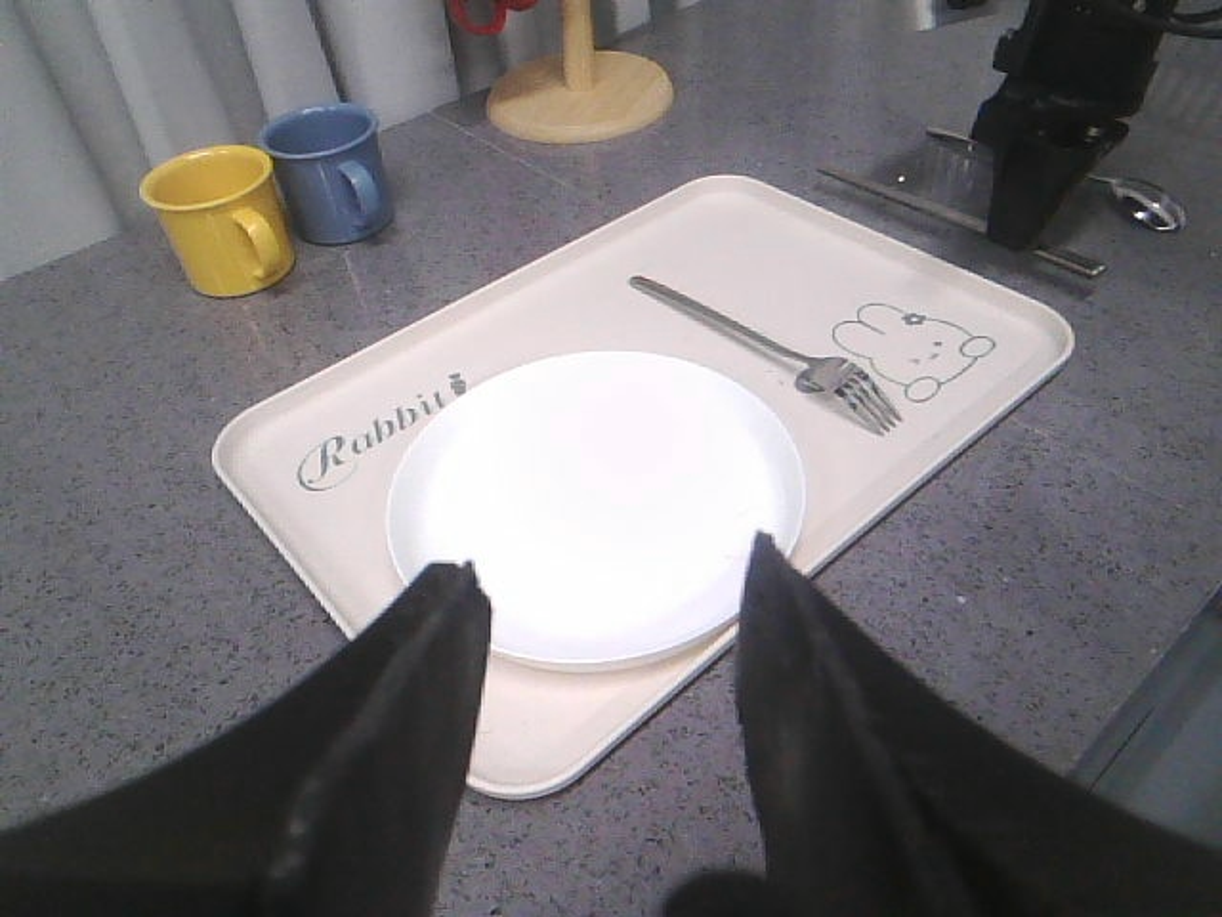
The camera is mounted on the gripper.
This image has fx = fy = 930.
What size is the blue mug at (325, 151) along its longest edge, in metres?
roughly 0.091 m
